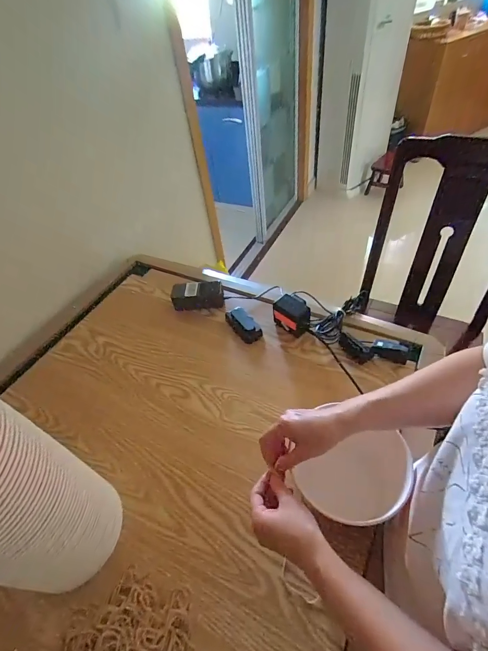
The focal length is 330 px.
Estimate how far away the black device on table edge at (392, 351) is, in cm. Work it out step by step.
Endpoints: (370, 347), (408, 355)
True span ≈ 8.2 cm
Apparent span = √((408 − 370)² + (355 − 347)²) = 39 px
Distance from the camera = focal length × true span / apparent span = 330 × 8.2 / 39 = 69.4 cm
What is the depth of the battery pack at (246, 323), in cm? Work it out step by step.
Endpoints: (230, 310), (258, 340)
True span ≈ 9.9 cm
Apparent span = √((258 − 230)² + (340 − 310)²) = 41 px
Distance from the camera = focal length × true span / apparent span = 330 × 9.9 / 41 = 79.7 cm
